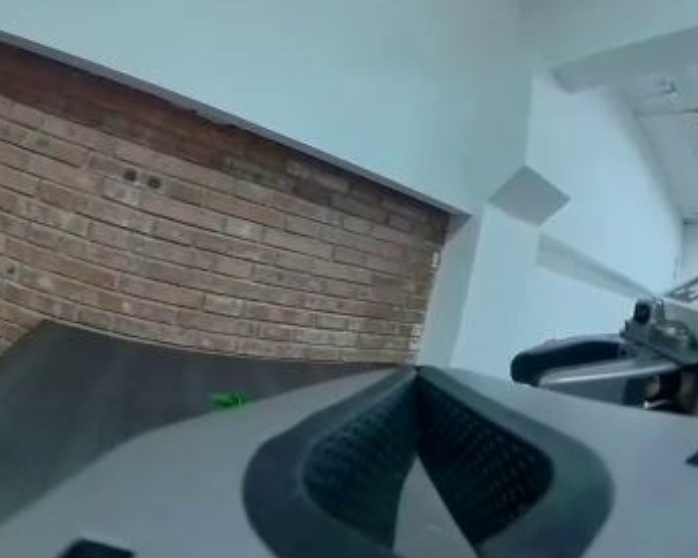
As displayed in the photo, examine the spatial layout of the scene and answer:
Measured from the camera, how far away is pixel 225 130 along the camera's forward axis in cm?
84.4

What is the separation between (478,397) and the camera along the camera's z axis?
3.56 inches

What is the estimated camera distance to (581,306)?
190.1 cm

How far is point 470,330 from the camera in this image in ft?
3.78

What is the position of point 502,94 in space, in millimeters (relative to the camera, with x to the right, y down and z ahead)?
(640, -780, 1030)

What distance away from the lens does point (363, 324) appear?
3.835 ft

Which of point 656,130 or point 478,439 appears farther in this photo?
point 656,130

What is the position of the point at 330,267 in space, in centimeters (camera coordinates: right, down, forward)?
(-6.4, -3.7, 107.4)

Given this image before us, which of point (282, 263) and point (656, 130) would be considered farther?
point (656, 130)

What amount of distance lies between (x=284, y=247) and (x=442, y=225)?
2.186ft

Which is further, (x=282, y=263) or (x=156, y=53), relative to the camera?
(x=282, y=263)

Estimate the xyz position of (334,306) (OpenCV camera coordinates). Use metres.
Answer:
(-0.051, 0.097, 1.105)

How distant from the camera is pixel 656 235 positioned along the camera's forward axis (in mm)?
2400

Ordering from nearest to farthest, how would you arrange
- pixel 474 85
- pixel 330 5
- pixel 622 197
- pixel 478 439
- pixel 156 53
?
1. pixel 478 439
2. pixel 156 53
3. pixel 330 5
4. pixel 474 85
5. pixel 622 197

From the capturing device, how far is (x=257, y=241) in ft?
3.14

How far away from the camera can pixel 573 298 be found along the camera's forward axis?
1.82 m

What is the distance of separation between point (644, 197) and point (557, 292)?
181.8 centimetres

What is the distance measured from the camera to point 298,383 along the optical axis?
0.92m

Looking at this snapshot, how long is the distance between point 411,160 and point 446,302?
58.7 cm

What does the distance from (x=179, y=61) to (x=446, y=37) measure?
3.163 feet

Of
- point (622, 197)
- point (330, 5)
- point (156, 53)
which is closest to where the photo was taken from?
point (156, 53)

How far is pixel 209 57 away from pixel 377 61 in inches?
20.61

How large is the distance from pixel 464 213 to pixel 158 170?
3.476ft
